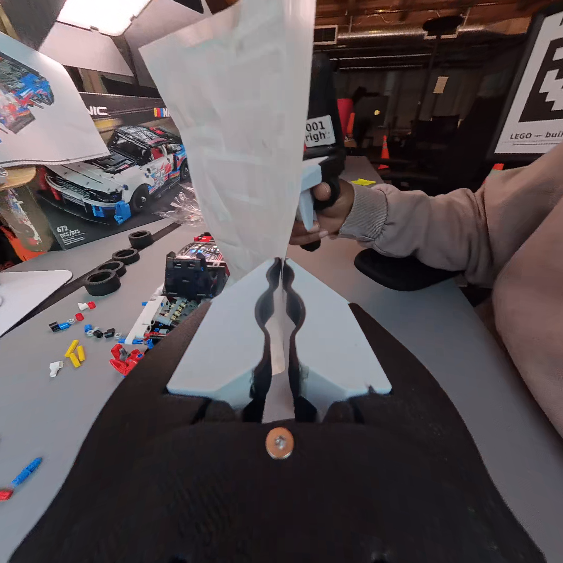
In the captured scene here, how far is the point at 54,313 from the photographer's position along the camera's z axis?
32.1cm

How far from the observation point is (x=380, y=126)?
4.969 m

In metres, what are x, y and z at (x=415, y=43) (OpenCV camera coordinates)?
(2.765, -4.911, 4.869)

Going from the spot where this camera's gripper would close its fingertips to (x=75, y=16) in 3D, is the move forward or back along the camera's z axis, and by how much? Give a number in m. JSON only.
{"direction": "forward", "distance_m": 0.273}

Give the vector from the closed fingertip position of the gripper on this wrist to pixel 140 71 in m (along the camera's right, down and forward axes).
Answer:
(-0.321, -0.461, 0.383)

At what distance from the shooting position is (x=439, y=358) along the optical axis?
261mm

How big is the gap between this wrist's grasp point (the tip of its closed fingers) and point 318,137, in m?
0.206

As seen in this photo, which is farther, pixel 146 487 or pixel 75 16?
pixel 75 16

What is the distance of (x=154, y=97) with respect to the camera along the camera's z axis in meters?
0.537

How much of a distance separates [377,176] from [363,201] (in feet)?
2.657

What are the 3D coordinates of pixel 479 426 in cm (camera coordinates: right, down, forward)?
(16.9, 12.4, 20.2)

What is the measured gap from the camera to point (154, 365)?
71mm

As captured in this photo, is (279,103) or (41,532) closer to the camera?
(41,532)

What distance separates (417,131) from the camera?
4049 millimetres

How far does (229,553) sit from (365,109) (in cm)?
602.4

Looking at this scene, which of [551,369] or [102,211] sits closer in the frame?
[551,369]

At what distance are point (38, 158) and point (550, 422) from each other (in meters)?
0.695

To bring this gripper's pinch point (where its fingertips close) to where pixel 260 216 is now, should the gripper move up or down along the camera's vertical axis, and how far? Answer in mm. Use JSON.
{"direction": "up", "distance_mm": 25}

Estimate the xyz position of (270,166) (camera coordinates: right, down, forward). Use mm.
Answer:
(-6, -62, 127)

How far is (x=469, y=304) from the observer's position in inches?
13.37

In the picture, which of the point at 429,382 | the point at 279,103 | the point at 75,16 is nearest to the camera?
the point at 429,382

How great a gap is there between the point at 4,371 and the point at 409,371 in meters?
0.376

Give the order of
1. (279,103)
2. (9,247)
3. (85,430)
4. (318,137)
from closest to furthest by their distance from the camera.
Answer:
(279,103) → (85,430) → (318,137) → (9,247)

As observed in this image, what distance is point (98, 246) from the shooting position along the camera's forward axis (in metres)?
0.493

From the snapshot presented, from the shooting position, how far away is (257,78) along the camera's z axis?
0.376 feet

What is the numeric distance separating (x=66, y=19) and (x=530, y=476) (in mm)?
879

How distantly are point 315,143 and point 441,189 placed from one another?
98.3cm
